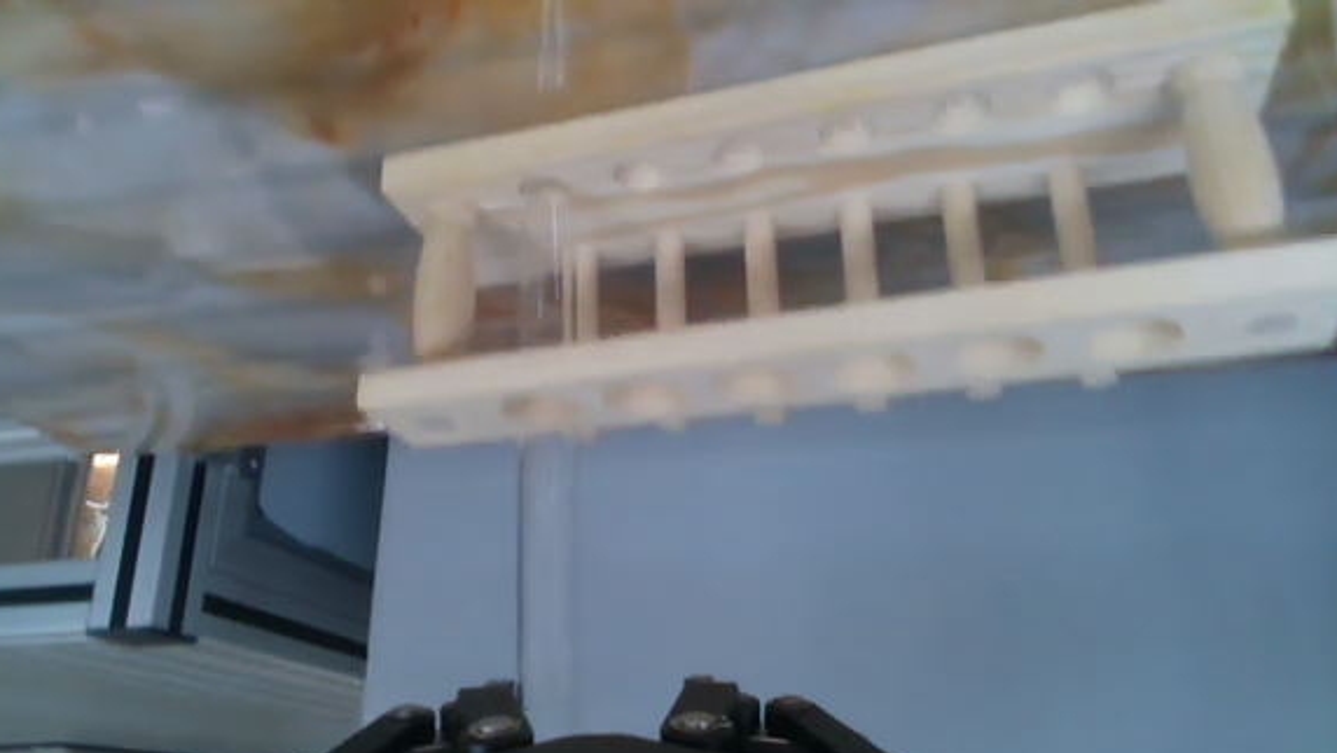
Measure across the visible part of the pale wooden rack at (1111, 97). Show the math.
Real size ≈ 22.3 cm
Edges: (414, 314), (1274, 169)
Size in pixels = √((1274 − 414)² + (314 − 169)²) = 872 px
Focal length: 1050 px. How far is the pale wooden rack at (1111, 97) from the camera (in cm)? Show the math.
Depth = focal length × real size ÷ size in pixels = 1050 × 22.3 ÷ 872 = 26.9 cm
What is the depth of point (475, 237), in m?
0.329
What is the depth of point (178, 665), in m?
0.766
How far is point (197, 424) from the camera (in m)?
0.534
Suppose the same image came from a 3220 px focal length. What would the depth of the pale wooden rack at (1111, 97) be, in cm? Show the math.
Depth = focal length × real size ÷ size in pixels = 3220 × 22.3 ÷ 872 = 82.3 cm
